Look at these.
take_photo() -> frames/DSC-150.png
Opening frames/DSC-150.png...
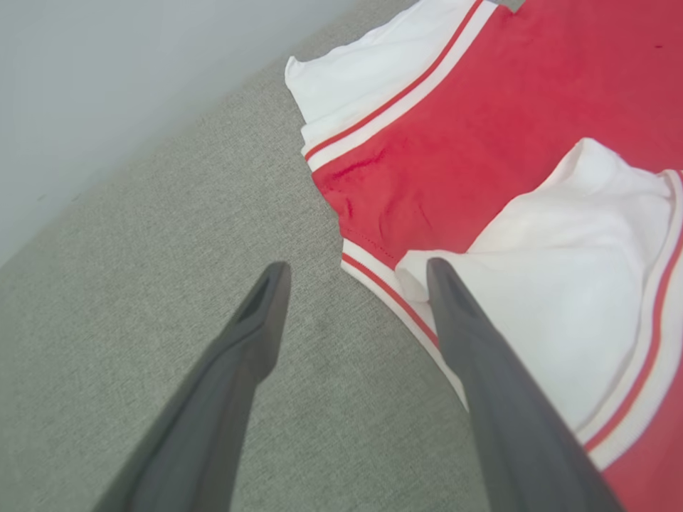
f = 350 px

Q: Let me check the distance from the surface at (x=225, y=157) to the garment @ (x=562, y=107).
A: Approx. 23.3 centimeters.
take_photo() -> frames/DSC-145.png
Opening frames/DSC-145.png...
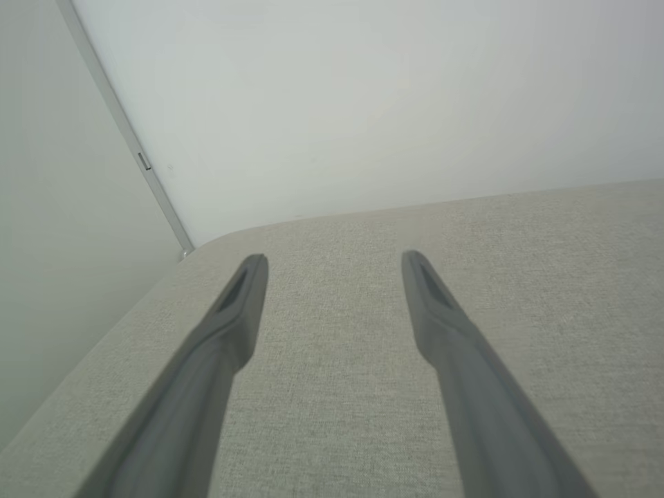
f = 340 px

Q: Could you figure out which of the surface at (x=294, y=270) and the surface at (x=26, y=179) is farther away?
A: The surface at (x=26, y=179).
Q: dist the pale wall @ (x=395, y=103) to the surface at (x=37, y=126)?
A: Approx. 55.7 centimeters.
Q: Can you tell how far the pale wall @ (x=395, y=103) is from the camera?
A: Approx. 55.1 centimeters.
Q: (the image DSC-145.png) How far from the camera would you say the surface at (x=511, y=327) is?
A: Approx. 23.4 centimeters.
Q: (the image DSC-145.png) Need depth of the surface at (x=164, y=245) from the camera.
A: Approx. 75.0 centimeters.
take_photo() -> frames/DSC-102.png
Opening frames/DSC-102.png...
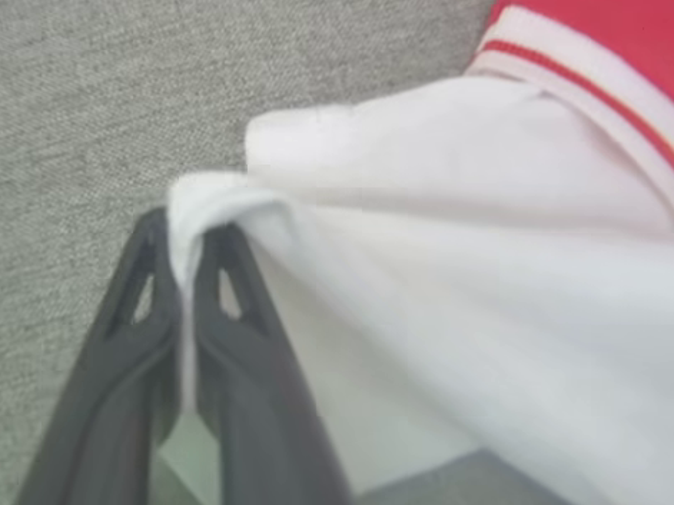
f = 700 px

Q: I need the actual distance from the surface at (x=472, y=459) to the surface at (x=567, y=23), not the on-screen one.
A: Approx. 7.9 centimeters.
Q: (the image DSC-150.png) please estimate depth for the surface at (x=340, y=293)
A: Approx. 19.6 centimeters.
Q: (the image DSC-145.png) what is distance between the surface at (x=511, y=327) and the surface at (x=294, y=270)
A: Approx. 22.0 centimeters.
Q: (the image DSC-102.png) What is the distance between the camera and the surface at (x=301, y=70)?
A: Approx. 14.4 centimeters.
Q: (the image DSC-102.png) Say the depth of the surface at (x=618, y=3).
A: Approx. 13.7 centimeters.
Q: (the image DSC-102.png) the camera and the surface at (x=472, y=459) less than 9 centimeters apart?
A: No.
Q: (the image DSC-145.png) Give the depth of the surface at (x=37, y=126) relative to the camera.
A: Approx. 51.6 centimeters.
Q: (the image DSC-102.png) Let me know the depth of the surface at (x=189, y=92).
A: Approx. 14.2 centimeters.
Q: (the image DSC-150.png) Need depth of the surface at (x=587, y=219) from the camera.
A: Approx. 16.1 centimeters.
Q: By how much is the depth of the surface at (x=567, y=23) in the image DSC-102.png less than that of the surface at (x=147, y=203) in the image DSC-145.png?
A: 58.0 centimeters.
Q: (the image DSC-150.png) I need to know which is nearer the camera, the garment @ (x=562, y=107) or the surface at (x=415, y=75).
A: The garment @ (x=562, y=107).
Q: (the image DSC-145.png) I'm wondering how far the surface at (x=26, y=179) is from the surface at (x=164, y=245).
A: Approx. 27.9 centimeters.
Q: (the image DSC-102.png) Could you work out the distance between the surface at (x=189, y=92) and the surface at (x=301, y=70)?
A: Approx. 2.4 centimeters.
